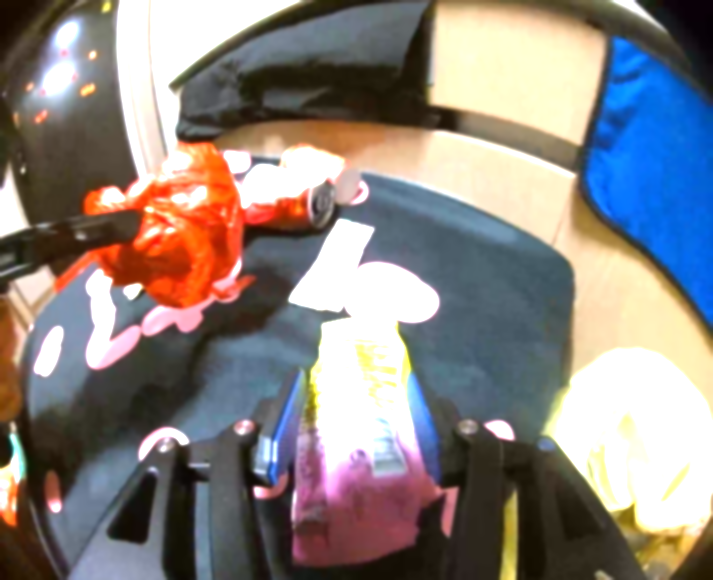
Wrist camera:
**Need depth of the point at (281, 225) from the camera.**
25.3 cm.

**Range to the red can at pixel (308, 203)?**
23.4 cm.

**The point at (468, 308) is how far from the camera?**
18.4 cm.

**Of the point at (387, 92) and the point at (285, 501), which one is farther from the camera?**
The point at (387, 92).

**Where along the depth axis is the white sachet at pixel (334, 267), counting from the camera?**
21.3 cm.

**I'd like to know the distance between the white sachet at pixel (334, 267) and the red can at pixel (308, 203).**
7.1 cm.

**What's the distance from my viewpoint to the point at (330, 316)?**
18.9 cm.

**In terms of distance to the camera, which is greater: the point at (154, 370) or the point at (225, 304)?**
The point at (225, 304).

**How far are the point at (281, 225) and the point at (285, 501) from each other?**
22.9 cm.

